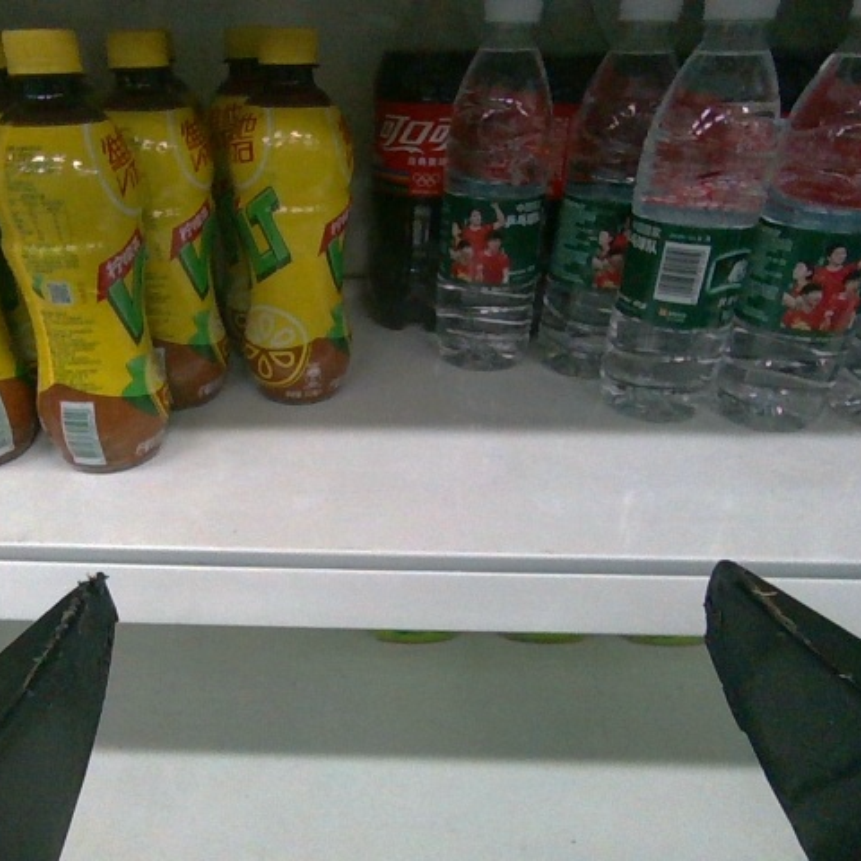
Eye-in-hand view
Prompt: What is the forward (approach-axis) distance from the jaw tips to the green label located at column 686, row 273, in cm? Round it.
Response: It's 29 centimeters.

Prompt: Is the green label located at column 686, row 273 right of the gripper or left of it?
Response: Confirmed: right.

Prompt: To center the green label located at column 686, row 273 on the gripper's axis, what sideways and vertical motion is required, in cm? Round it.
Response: It's 17 centimeters to the right and 4 centimeters down in the gripper's frame.

